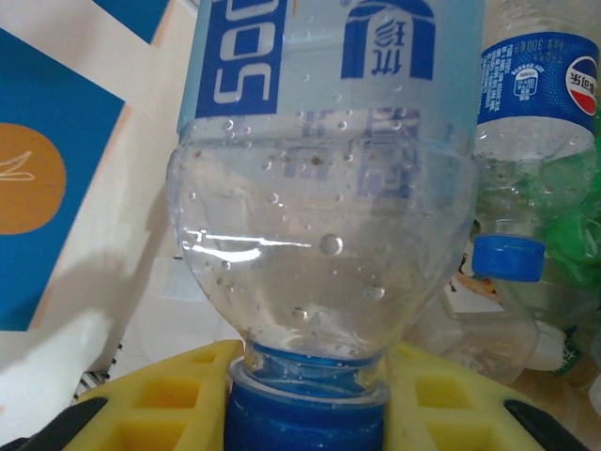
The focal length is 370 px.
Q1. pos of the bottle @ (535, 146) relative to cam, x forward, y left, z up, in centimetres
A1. 16.3, -10.6, 3.6

